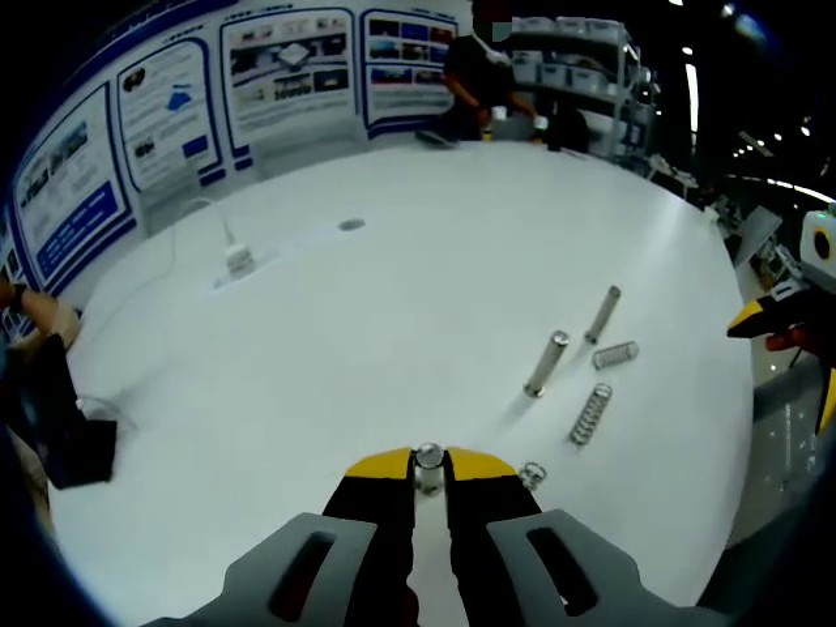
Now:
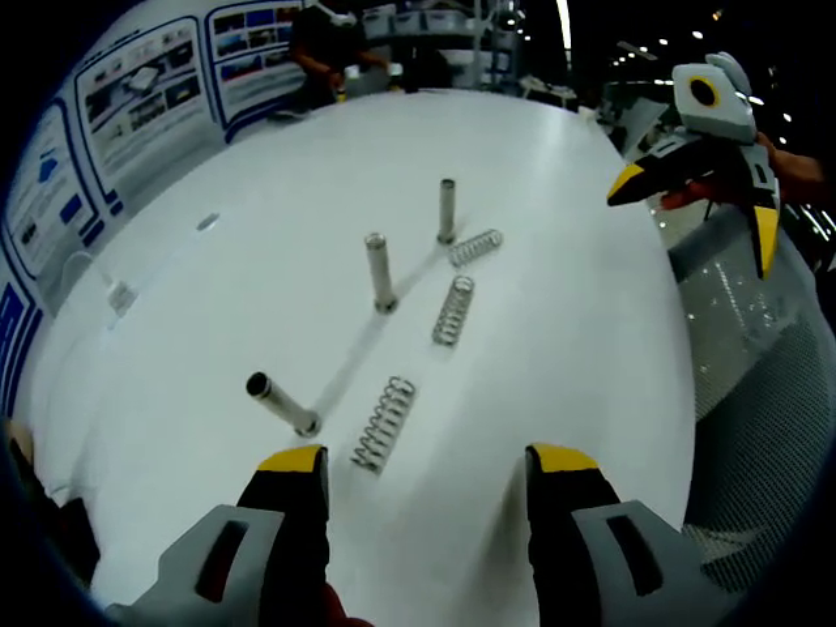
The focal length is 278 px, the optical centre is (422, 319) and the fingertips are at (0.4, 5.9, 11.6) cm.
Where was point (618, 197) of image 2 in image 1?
[736, 331]
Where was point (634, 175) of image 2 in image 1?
[754, 313]
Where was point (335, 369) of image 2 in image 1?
[473, 435]
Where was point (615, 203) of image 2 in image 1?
[732, 335]
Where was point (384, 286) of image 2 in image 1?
[544, 375]
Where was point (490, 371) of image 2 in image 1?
[603, 477]
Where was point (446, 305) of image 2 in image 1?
[586, 407]
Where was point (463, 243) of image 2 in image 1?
[607, 348]
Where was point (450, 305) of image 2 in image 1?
[589, 408]
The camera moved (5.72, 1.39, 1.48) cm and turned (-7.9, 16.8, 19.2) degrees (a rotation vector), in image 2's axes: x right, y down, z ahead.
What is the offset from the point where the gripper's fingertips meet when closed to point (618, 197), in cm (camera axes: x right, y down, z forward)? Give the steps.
Same point in image 1: (736, 331)
Lens distortion: too large to triangulate
Estimated depth: about 16.5 cm
Right of the camera: about 15.6 cm
Down from the camera: about -9.8 cm
Offset = (right, down, depth) - fingertips = (15.6, -9.8, 16.5) - (0.4, 5.9, 11.6) = (15.2, -15.7, 4.9) cm
Between the fingers? no
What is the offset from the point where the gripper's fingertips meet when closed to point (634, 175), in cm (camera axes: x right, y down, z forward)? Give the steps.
Same point in image 1: (754, 313)
Lens distortion: too large to triangulate
Estimated depth: about 15.0 cm
Right of the camera: about 16.8 cm
Down from the camera: about -11.5 cm
Offset = (right, down, depth) - fingertips = (16.8, -11.5, 15.0) - (0.4, 5.9, 11.6) = (16.4, -17.4, 3.4) cm
Between the fingers? no
